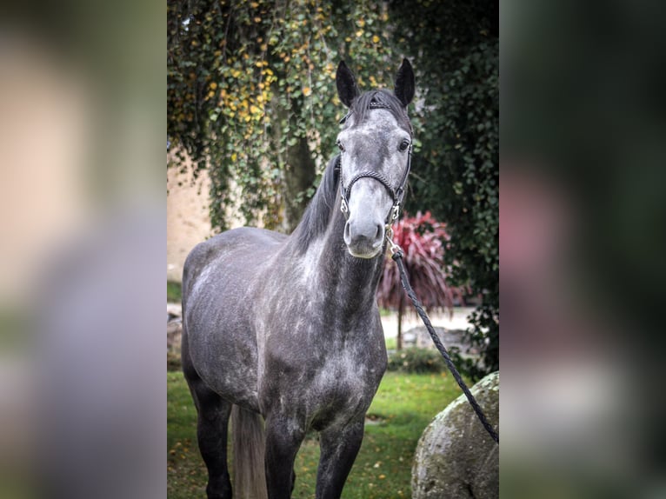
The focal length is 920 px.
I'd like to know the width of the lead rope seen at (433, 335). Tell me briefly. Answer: Just about 0.02 metres.
